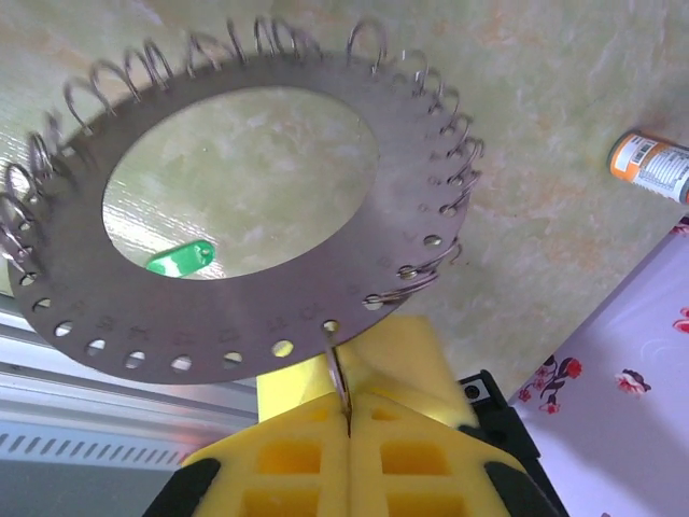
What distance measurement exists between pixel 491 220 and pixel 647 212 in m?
0.31

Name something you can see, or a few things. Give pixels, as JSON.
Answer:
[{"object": "keyring", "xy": [248, 312]}]

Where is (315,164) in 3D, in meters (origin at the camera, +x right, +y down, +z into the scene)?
(-0.021, -0.069, 0.313)

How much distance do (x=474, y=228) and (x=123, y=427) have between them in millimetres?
376

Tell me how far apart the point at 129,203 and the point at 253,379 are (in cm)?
21.4

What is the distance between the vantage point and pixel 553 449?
0.68 m

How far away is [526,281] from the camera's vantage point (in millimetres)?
536

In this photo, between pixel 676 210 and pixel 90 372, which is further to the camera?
pixel 676 210

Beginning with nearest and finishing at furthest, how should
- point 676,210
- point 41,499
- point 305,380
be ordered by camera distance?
point 305,380 < point 41,499 < point 676,210

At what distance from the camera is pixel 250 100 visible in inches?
10.54

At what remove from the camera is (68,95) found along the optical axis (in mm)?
221

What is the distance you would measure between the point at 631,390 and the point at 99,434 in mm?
716

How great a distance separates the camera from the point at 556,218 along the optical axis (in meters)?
0.49

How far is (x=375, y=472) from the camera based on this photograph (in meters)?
0.06

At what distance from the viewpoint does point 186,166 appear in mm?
272

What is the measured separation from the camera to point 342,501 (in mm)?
56

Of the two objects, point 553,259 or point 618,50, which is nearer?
point 618,50

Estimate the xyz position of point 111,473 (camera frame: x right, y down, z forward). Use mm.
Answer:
(-218, 201, 391)
